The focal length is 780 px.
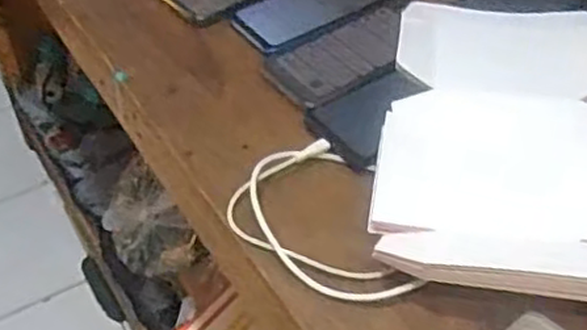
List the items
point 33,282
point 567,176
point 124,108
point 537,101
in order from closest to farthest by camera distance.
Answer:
point 567,176 < point 537,101 < point 124,108 < point 33,282

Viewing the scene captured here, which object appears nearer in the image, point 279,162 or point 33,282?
point 279,162

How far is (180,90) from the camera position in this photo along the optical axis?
2.165 ft

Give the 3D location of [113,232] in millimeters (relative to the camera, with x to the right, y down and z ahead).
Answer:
(-288, 107, 1268)

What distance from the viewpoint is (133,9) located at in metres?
0.730

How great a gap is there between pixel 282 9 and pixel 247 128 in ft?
0.485

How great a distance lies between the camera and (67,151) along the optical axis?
1.495 meters

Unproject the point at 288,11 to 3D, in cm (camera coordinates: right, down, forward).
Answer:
(-0.5, -14.0, 71.2)

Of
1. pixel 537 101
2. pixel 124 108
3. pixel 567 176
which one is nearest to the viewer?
pixel 567 176

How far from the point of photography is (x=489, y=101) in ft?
1.928

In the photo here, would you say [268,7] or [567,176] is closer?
[567,176]

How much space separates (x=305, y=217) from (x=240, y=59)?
189 mm

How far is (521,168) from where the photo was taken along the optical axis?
21.33 inches

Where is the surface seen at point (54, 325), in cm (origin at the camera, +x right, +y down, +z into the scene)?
(-41.6, 27.9, 138.5)

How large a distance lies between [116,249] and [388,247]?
0.841 m

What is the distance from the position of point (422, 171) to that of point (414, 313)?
105 millimetres

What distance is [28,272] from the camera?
5.107 feet

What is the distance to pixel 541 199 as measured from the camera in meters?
0.523

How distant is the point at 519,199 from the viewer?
20.70 inches

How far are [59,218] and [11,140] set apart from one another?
248mm

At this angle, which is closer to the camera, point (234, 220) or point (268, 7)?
point (234, 220)

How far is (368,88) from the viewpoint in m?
0.631

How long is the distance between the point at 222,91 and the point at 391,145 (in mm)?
166
